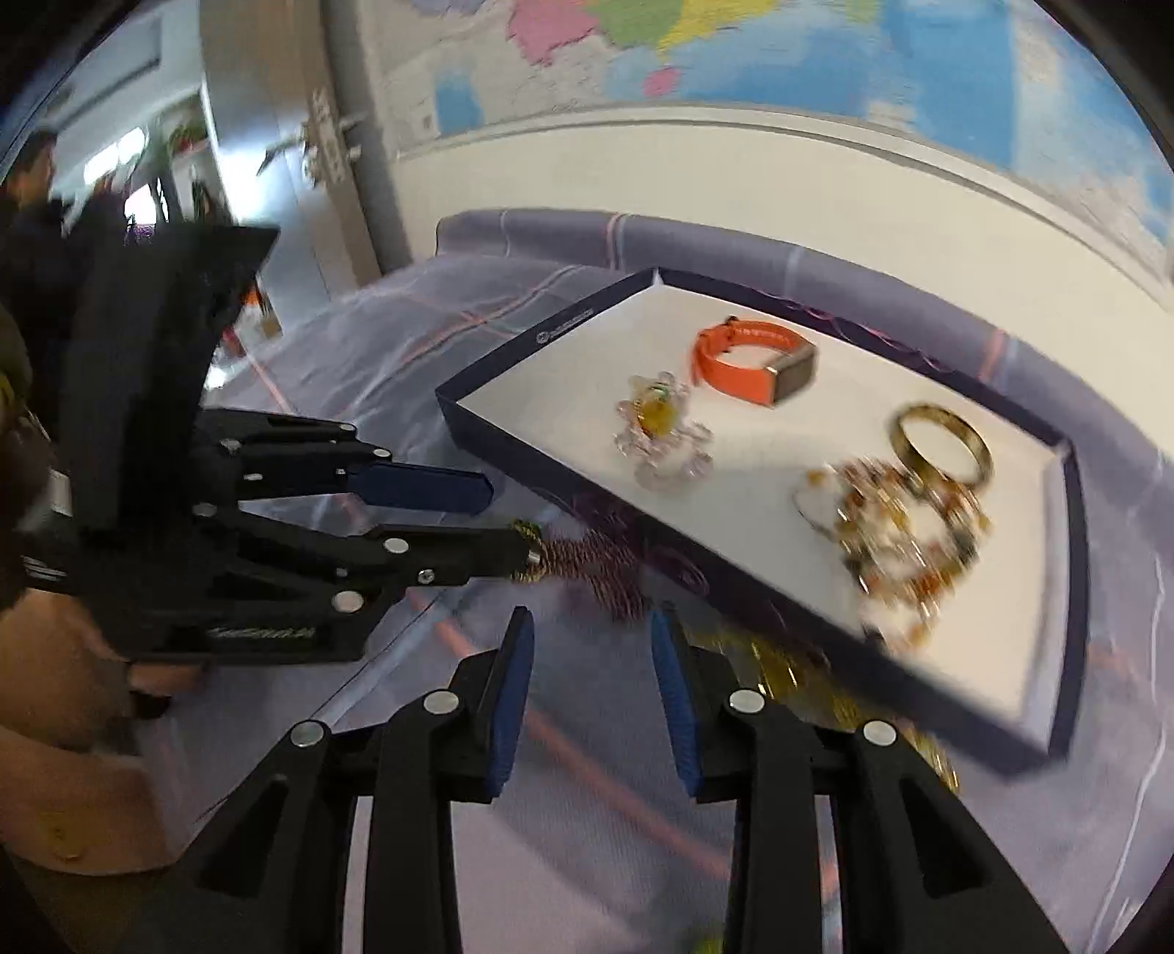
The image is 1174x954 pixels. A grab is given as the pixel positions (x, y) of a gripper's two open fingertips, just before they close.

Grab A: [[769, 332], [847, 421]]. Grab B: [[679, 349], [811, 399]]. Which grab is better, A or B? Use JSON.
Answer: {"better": "B", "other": "slips"}

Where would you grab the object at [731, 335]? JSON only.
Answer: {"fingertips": [[677, 352], [832, 379]]}

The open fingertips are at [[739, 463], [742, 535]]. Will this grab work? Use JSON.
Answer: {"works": false, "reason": "misses"}

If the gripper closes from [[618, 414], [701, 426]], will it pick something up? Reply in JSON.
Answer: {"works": true}

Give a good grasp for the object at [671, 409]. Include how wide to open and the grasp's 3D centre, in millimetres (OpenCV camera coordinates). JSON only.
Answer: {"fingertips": [[600, 432], [713, 420]], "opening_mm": 53, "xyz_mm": [31, -38, 202]}

